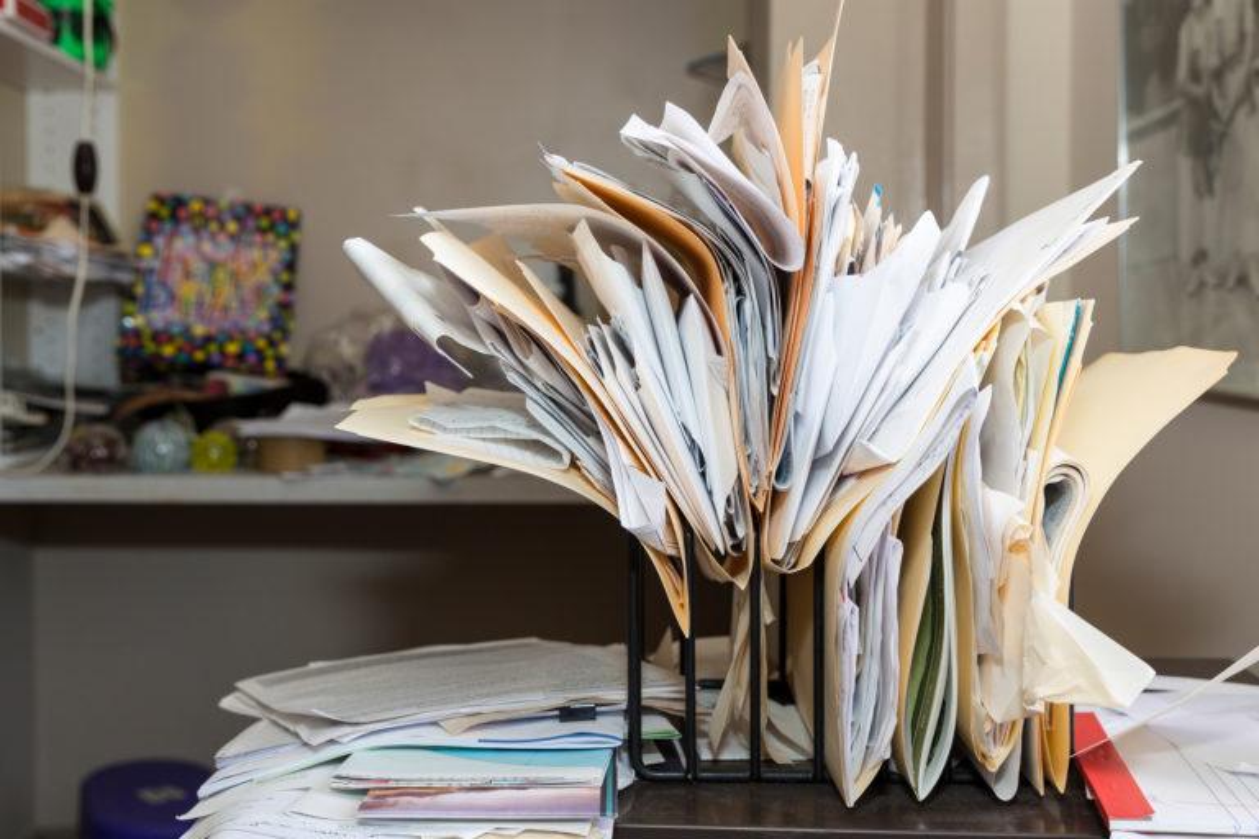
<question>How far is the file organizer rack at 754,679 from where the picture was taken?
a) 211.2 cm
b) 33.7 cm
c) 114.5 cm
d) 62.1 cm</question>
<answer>c)</answer>
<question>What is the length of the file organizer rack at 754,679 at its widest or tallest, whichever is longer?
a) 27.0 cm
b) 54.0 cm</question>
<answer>a)</answer>
